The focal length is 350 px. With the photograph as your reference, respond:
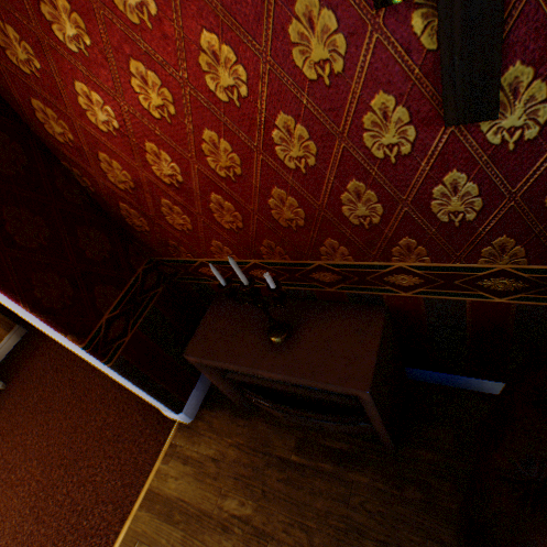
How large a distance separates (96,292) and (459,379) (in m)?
2.37

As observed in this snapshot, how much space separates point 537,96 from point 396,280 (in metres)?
0.97

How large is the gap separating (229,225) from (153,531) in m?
2.24

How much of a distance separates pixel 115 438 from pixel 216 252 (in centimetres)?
215

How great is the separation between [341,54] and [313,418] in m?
1.99

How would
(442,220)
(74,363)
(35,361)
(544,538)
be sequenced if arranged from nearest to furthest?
(544,538)
(442,220)
(74,363)
(35,361)

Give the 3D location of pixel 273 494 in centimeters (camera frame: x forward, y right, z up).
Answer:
(240, 0, -146)

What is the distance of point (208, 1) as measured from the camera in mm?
1051

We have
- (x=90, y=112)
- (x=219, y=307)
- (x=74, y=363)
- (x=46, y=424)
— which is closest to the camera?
(x=90, y=112)

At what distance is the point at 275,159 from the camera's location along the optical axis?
143 centimetres

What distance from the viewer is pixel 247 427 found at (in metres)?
2.78

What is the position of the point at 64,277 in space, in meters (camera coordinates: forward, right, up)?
(2.04, -1.19, -0.02)

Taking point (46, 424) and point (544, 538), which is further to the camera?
point (46, 424)

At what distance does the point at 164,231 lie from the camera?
7.15 feet

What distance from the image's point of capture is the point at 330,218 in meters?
1.58

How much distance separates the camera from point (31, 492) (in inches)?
124

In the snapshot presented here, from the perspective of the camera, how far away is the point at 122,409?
132 inches

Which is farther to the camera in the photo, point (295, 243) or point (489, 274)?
point (295, 243)

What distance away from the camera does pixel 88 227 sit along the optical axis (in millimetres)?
2145

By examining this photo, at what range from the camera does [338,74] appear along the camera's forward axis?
108cm

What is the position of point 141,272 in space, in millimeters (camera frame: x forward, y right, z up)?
(2491, -922, 15)

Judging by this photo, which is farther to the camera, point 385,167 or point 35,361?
point 35,361

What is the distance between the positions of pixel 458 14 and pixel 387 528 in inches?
95.4
